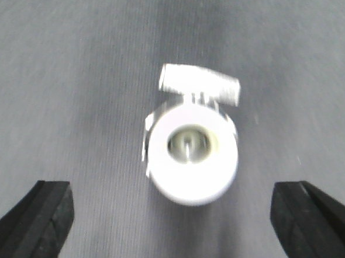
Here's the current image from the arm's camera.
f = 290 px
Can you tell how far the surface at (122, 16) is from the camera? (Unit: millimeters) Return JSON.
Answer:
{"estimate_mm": 231}
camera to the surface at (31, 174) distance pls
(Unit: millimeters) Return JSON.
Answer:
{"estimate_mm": 239}
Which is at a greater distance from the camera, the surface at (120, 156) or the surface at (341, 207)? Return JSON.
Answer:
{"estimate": "surface at (120, 156)"}
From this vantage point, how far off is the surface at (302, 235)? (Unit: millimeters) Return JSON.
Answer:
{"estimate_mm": 90}
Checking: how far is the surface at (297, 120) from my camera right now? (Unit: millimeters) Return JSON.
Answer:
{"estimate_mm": 230}
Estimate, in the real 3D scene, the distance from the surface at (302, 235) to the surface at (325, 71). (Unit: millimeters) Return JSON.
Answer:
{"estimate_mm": 178}
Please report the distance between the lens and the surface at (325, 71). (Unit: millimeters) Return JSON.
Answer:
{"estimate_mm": 229}
